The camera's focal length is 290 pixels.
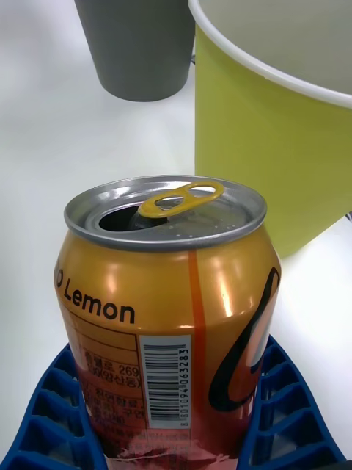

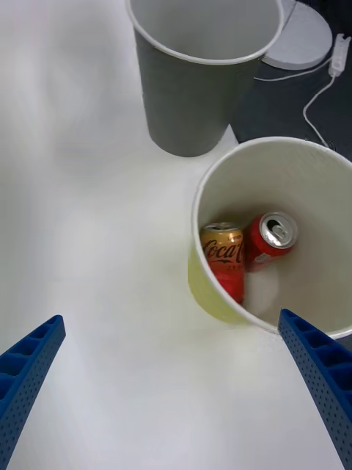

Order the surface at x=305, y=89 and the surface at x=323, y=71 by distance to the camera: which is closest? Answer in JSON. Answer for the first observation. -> {"answer": "surface at x=305, y=89"}
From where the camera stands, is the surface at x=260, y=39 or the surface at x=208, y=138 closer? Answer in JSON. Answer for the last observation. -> {"answer": "surface at x=260, y=39"}
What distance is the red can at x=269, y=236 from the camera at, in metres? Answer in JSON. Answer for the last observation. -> {"answer_m": 0.376}
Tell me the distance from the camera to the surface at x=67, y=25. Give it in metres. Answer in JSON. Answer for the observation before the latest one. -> {"answer_m": 0.588}
